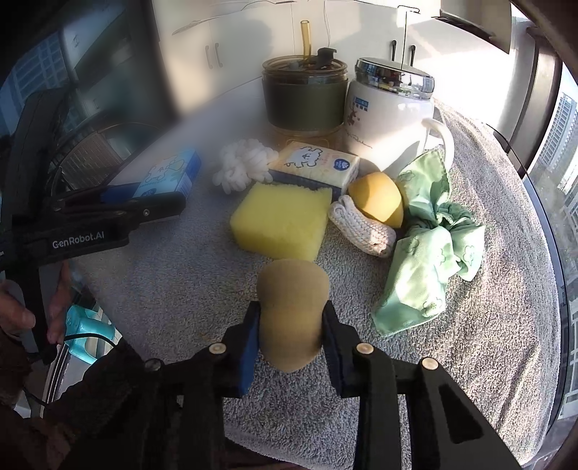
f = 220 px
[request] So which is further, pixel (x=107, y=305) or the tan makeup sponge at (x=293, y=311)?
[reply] Looks like pixel (x=107, y=305).
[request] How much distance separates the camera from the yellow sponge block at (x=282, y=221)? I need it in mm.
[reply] Close to 154 millimeters.
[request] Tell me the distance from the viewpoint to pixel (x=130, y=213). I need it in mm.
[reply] About 111 millimeters from the camera.
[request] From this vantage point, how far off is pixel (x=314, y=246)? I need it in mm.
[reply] 149 millimeters, roughly.
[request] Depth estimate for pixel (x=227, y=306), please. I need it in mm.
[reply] That's 149 millimeters.
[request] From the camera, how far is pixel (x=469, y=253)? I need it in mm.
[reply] Its depth is about 116 millimeters.
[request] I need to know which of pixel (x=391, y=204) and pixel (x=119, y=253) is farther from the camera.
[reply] pixel (x=119, y=253)
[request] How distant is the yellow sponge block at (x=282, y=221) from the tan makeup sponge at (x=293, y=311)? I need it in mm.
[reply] Around 75 millimeters.
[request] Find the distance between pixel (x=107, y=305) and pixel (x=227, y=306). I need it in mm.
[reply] It comes to 128 millimeters.
